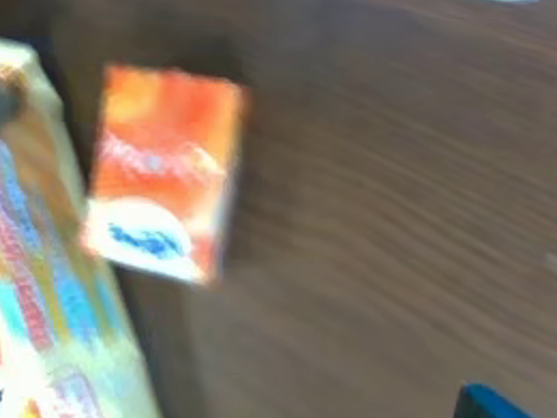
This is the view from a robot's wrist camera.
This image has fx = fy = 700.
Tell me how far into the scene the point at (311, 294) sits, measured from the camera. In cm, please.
26.9cm.

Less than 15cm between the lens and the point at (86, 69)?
No.

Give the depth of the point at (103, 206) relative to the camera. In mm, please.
258mm.

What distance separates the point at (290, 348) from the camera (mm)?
272mm.

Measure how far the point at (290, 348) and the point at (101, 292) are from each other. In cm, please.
7.8cm.

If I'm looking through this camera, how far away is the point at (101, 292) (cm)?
27.9cm.

